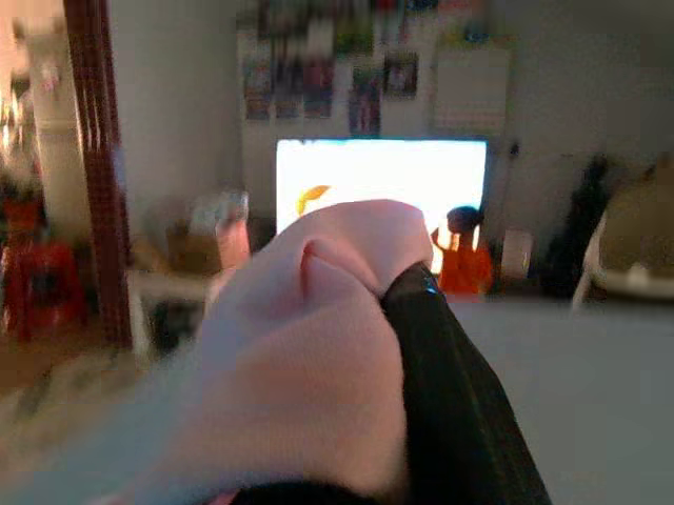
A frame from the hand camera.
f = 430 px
**Question:** dist the spot at column 274, row 304 to the spot at column 316, row 259 in m?
**Answer:** 0.011 m

**Question:** How far away from the viewer does the pink garment at column 316, row 348 sit in m?
**Answer:** 0.064 m

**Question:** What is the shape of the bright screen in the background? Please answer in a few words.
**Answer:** A wide rectangle

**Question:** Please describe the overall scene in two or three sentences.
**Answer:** The photo shows a somewhat blurry indoor room, with pale pink fabric held at a dark gripper in the foreground. Behind it, a bright television screen stands against a wall decorated with pictures, and a small figure in orange appears in front of the screen. A red stool is visible on the left, and a pale surface extends across the lower right.

**Question:** Which of the spot at column 344, row 338 and the spot at column 379, row 254 is at the greater distance from the camera?
**Answer:** The spot at column 379, row 254

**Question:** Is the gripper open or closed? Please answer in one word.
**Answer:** Closed

**Question:** Could you tell me how far apart the spot at column 363, row 225 and the pink garment at column 316, row 348 really are in m?
**Answer:** 0.036 m

